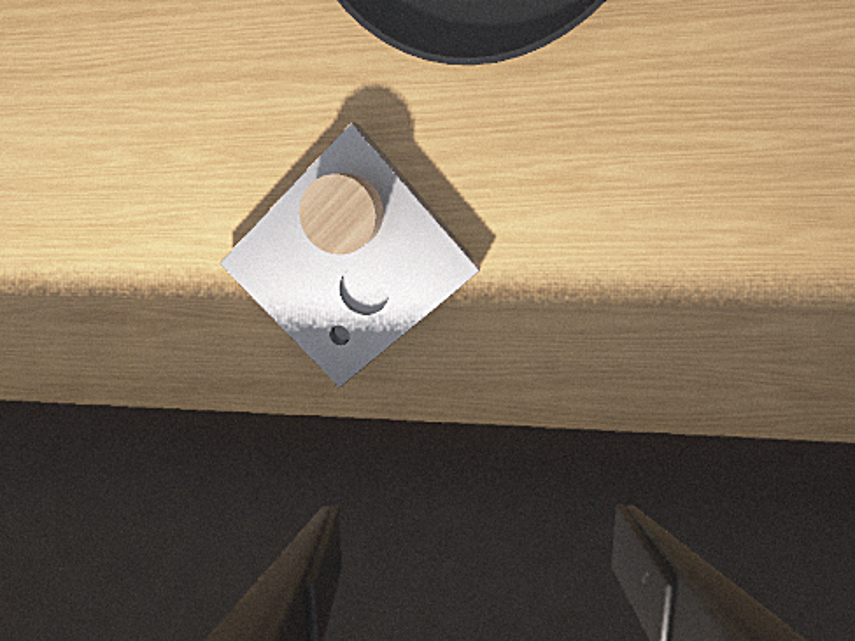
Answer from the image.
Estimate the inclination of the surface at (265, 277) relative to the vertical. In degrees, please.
90 deg.

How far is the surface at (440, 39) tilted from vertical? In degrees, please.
66 deg.

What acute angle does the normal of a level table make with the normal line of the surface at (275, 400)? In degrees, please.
0 deg.

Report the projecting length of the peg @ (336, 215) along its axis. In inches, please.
0.9 in.

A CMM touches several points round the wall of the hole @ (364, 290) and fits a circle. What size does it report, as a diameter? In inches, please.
1.4 in.

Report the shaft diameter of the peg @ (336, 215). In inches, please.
1.9 in.

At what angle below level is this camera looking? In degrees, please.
71 deg.

